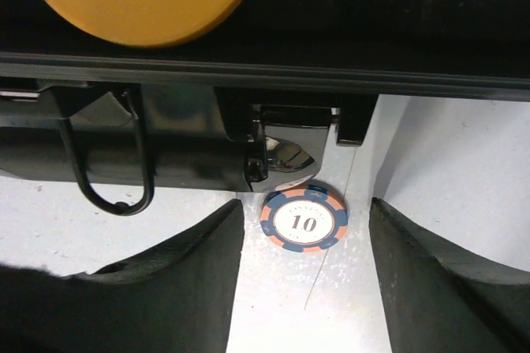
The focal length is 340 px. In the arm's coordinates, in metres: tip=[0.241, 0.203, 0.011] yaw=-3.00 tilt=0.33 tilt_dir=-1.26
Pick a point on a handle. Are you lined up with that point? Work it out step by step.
Handle: pixel (107, 162)
Where the gripper would land: (306, 205)
Offset right in the picture ~ -0.066 m
Offset up in the picture ~ 0.036 m
Picture right, in the arm's axes = (cos(yaw), sin(yaw)) = (cos(-3.00), sin(-3.00)) = (-0.990, -0.141)
Picture up, in the arm's axes = (-sin(yaw), cos(yaw)) = (0.141, -0.990)
Move = offset right * picture right + offset up * picture up = -0.066 * (-0.990, -0.141) + 0.036 * (0.141, -0.990) = (0.070, -0.026) m
New position = tip + move = (0.241, 0.203) + (0.070, -0.026) = (0.311, 0.177) m
Length of the move = sqrt(0.070**2 + (-0.026)**2) = 0.075 m
Lined up (within 0.02 m)? 0.075 >= 0.02, so no
